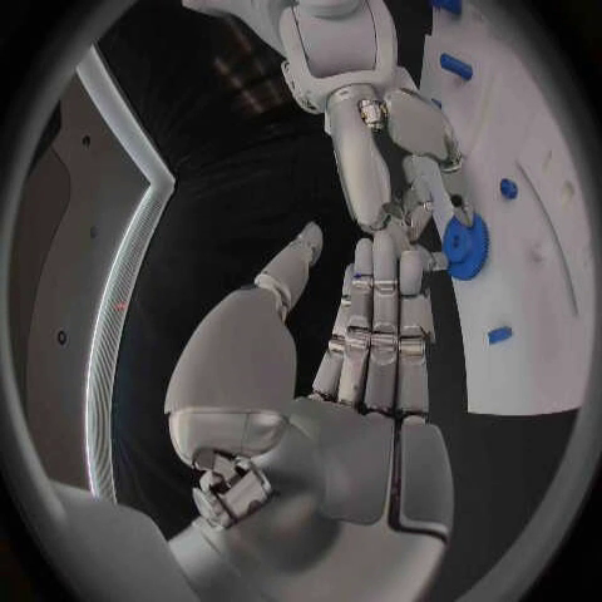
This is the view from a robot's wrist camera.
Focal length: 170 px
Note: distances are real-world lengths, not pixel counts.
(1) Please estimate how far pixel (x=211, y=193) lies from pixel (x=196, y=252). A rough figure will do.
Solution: about 470 millimetres
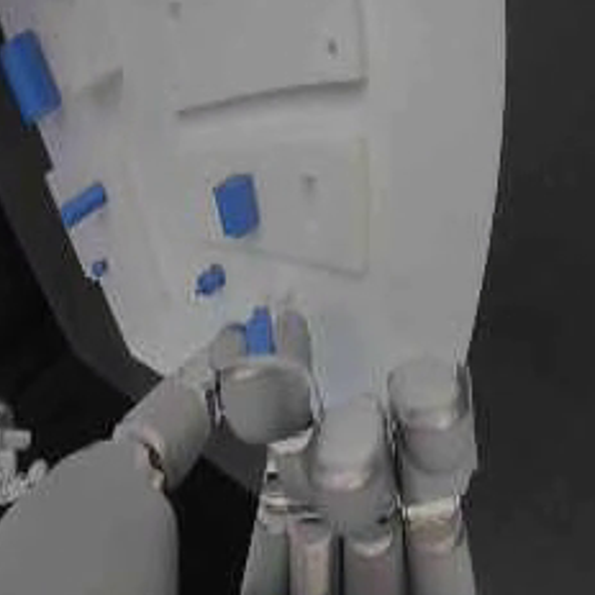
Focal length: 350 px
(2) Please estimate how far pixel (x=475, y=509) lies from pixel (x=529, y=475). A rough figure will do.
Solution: about 50 millimetres
